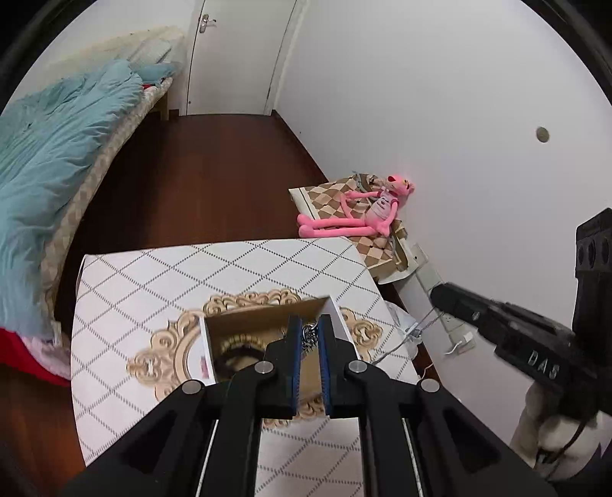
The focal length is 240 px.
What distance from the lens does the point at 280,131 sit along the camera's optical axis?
73.55 inches

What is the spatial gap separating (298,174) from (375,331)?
1.291m

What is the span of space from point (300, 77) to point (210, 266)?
1822 millimetres

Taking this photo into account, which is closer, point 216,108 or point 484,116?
point 484,116

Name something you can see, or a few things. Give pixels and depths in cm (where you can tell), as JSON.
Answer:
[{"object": "thin chain", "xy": [409, 337]}, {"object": "white table", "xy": [161, 291], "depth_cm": 32.0}, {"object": "white cardboard box", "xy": [342, 325], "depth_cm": 29.6}, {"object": "beaded bracelet", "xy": [237, 340]}]

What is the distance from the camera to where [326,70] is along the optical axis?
1132 millimetres

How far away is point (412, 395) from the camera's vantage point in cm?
6.7

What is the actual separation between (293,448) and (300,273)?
29.2 cm

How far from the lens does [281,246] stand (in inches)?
17.57

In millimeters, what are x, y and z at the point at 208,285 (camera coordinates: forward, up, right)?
(354, -41, -160)

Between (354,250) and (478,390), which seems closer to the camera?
(354,250)

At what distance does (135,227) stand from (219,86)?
162.7cm

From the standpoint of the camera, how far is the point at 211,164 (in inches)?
51.01

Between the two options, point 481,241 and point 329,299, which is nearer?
point 329,299

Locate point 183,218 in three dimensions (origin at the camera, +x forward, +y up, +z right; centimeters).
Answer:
(98.2, 19.1, -58.2)

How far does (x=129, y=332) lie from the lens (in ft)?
0.860

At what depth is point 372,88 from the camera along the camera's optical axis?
851 millimetres

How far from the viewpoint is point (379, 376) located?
7.4cm
